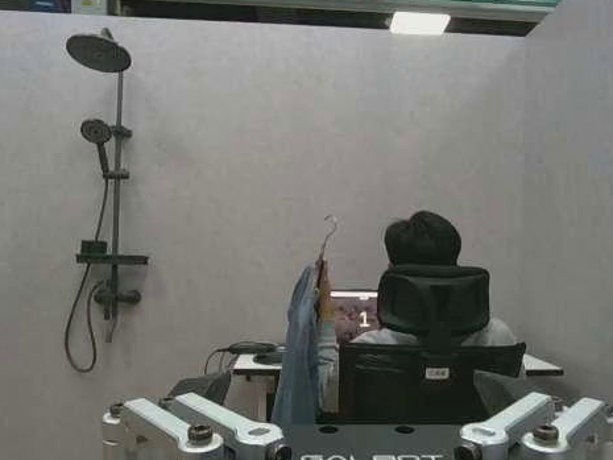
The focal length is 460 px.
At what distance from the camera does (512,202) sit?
6.864ft

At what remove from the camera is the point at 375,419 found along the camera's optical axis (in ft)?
3.447

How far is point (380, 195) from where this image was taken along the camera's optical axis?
6.711 ft

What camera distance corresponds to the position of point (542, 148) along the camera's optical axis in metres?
1.960

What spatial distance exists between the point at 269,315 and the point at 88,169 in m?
0.975

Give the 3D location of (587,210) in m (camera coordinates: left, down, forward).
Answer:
(-1.048, -0.074, 1.634)

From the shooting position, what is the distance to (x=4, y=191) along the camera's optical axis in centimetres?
194.0

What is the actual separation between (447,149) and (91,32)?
1.627m

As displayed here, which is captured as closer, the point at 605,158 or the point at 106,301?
the point at 605,158

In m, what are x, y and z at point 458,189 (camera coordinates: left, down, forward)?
(-0.706, -0.189, 2.076)

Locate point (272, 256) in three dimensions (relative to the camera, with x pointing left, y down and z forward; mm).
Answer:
(140, 114, 1998)

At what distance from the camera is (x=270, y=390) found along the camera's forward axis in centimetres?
169.3

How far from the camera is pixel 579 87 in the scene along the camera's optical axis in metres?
1.715

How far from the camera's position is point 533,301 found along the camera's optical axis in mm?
1975

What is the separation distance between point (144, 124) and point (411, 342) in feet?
4.976

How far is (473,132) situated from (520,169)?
28.3 centimetres

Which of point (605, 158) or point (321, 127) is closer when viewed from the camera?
point (605, 158)

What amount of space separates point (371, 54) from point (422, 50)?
0.246m

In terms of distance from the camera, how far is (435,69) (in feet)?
6.897

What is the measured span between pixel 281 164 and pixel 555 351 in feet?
4.555
